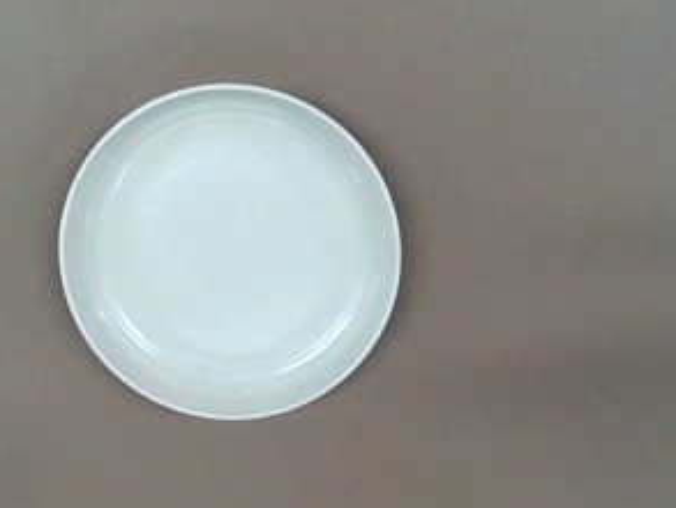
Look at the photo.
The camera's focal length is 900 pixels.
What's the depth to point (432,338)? I'd estimate 55.6 cm.
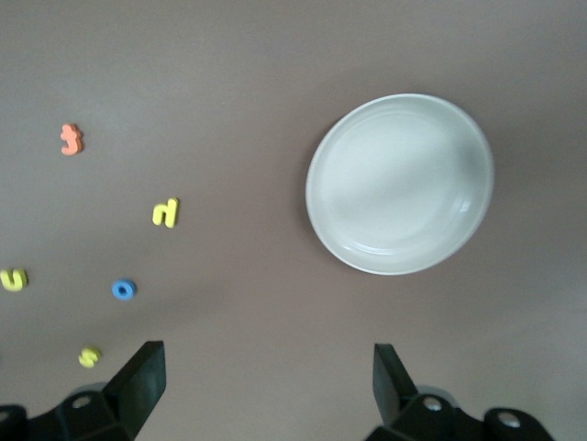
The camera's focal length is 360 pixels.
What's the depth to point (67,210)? I'd estimate 40.4 cm.
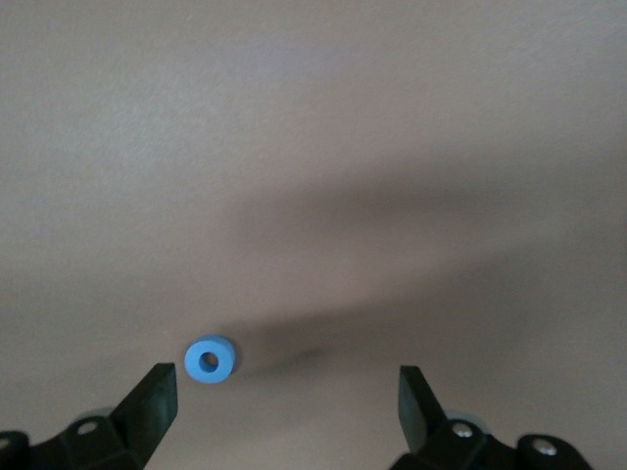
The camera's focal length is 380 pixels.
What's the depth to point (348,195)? I'd estimate 18.9 cm.
